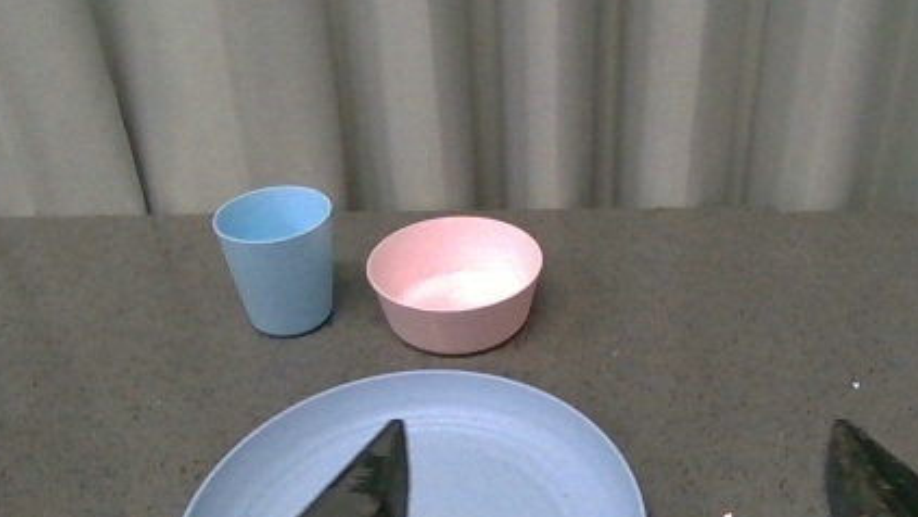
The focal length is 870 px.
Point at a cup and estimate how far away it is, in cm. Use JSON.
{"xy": [276, 279], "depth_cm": 56.0}
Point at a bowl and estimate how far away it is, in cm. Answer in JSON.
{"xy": [454, 279], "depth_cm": 64.1}
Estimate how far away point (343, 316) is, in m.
0.612
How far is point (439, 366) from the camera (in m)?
0.561
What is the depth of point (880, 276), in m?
0.647
